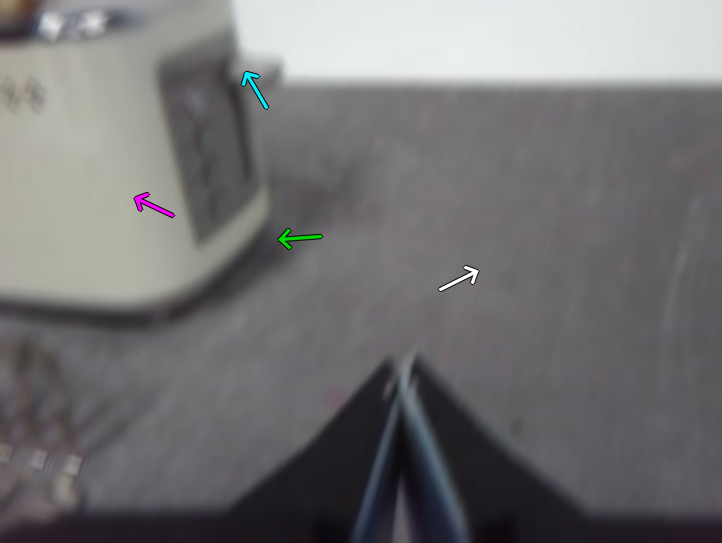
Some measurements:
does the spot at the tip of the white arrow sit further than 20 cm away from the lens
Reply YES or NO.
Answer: YES
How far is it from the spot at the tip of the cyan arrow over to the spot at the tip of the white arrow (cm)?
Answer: 18.4 cm
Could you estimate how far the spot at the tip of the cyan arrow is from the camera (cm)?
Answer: 40.0 cm
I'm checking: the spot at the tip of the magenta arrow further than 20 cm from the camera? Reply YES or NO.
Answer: YES
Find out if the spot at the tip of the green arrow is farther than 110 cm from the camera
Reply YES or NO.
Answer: NO
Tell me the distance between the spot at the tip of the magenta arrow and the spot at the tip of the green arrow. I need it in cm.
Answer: 14.3 cm
